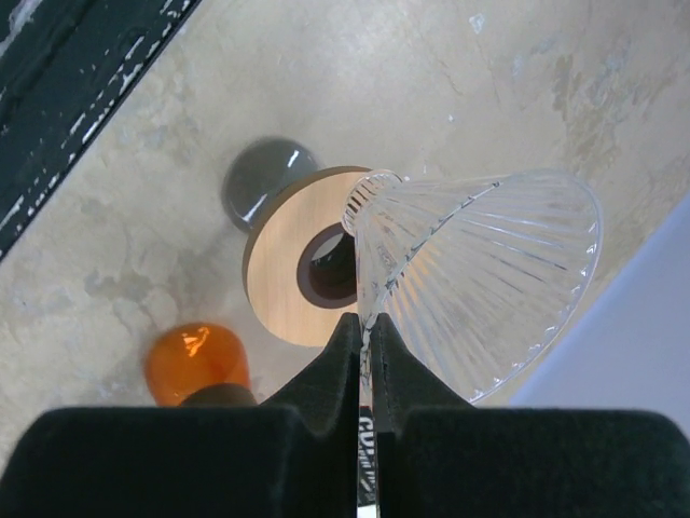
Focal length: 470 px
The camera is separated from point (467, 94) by 447 millimetres.
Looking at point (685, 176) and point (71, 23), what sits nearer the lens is point (71, 23).
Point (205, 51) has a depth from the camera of 333 millimetres.
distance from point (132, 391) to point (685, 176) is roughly 812 millimetres
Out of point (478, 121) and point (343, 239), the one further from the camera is point (478, 121).
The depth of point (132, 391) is 431 millimetres.
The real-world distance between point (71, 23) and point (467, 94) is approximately 323 millimetres.
